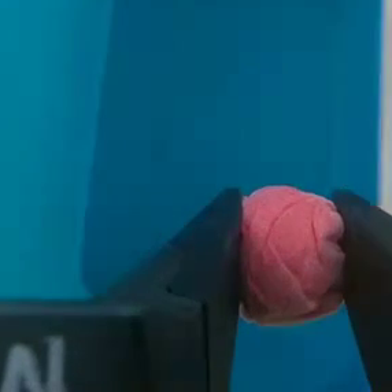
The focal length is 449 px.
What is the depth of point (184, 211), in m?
0.194
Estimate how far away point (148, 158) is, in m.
0.199
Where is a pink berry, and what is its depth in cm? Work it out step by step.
Position in the image: (289, 251)
Opposite edges: (292, 186), (292, 322)
Size in the image = 322 - 186 = 136 px
Physical size ≈ 2.8 cm
Depth = focal length × physical size / size in the image = 449 × 2.8 / 136 = 9.2 cm
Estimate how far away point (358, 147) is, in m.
0.187
